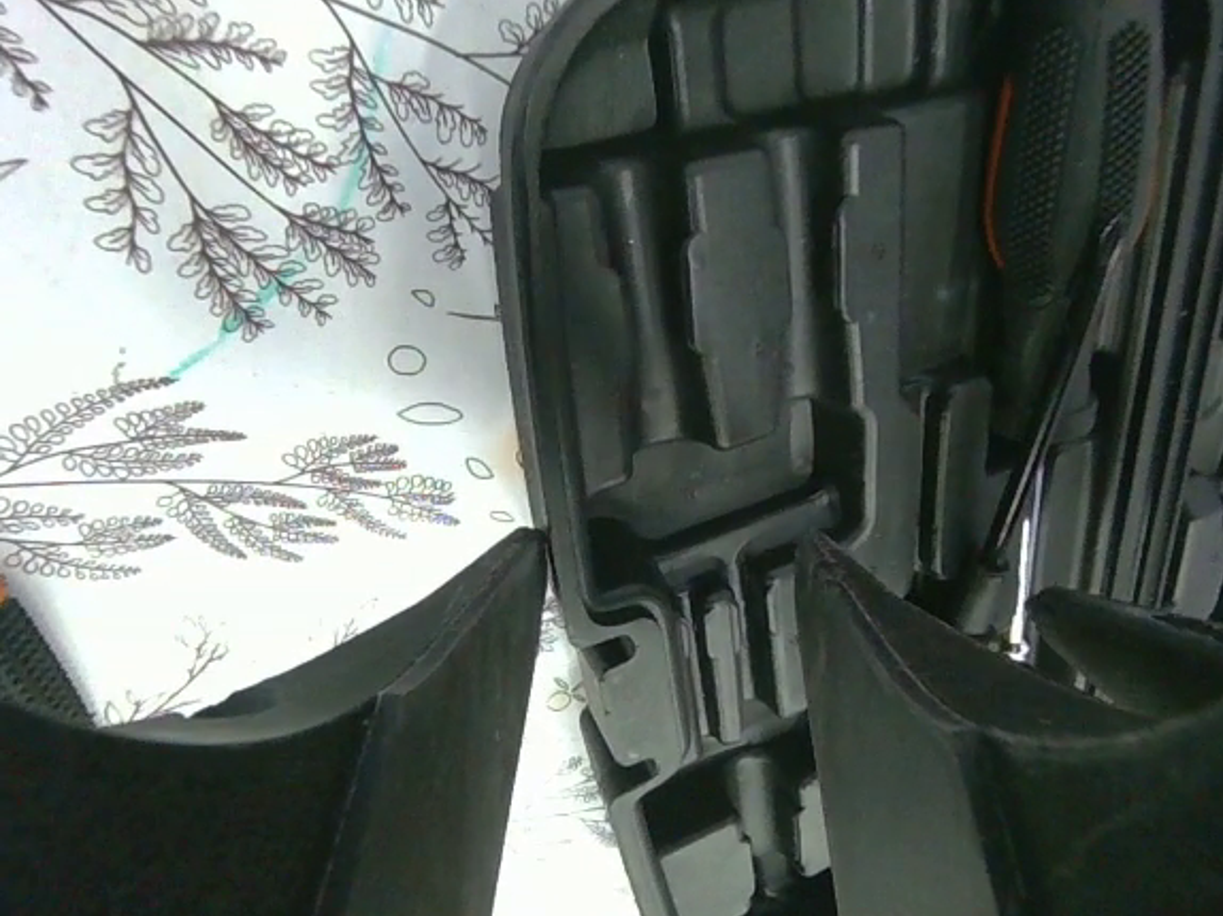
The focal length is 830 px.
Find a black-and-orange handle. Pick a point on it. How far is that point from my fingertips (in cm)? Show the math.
Where the fingertips would meet: pixel (666, 546), depth ≈ 14.9 cm
Black-and-orange handle: pixel (1077, 122), depth ≈ 15.0 cm
Forward = object depth − fingertip depth = 15.0 − 14.9 = 0.1 cm
Right of the fingertips ≈ 7.5 cm
Down from the fingertips ≈ -7.7 cm
Distance = √(forward² + right² + down²) = √(0.1² + 7.5² + (-7.7)²) = 10.7 cm
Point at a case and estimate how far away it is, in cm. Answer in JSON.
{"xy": [746, 275], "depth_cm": 13.9}
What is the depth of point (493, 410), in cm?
15.6
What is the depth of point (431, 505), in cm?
15.8
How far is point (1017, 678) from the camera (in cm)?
8.2
